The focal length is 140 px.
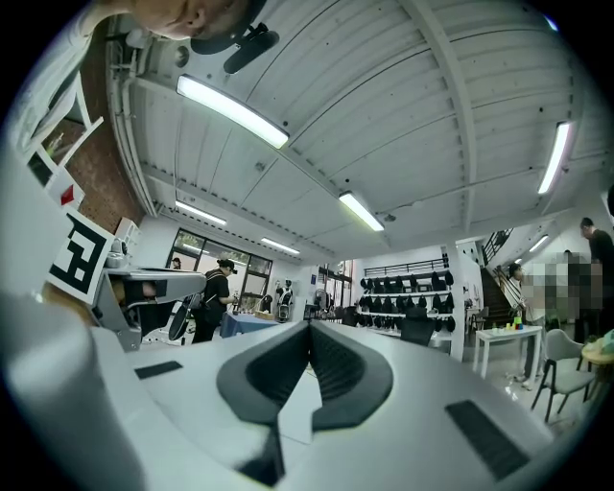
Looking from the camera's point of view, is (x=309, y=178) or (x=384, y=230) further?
(x=384, y=230)

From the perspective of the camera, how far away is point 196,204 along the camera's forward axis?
9.728 feet

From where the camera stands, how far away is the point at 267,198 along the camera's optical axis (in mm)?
2685

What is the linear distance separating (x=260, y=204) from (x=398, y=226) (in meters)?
3.091

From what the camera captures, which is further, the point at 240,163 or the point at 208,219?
the point at 208,219

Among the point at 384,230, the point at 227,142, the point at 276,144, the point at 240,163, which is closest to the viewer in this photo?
the point at 276,144

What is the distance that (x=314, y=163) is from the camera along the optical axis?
72.03 inches

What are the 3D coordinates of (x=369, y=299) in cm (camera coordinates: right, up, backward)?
(138.2, -117.3, -313.3)

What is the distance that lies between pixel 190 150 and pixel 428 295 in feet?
15.915

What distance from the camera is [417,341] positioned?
1.370 m

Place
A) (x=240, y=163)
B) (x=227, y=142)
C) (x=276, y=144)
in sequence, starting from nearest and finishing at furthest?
(x=276, y=144) < (x=227, y=142) < (x=240, y=163)

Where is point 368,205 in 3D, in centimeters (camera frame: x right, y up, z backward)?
(108.0, 81.0, -250.8)

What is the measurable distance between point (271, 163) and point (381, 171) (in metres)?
1.559

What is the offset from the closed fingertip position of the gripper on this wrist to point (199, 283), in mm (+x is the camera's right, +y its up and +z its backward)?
(-144, 7, -59)

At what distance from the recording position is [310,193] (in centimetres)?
241.5

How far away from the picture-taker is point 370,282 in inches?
127.84

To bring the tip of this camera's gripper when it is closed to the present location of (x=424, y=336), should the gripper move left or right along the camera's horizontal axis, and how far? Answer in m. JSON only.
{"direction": "right", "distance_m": 1.397}

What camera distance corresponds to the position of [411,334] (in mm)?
1508

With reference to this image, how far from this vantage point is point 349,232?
11.615 ft

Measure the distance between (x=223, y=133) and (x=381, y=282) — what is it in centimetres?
401.0

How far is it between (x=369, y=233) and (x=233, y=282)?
4442mm

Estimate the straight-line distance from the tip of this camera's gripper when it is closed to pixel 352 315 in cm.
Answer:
286.6

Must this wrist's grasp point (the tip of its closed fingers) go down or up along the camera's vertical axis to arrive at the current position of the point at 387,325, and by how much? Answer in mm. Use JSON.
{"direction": "down", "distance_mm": 1556}

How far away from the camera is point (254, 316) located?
7.463ft

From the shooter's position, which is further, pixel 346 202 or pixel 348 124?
pixel 346 202

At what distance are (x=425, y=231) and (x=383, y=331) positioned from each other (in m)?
2.509

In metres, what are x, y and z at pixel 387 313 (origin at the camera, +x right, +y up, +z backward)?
(1.643, -1.369, -2.748)
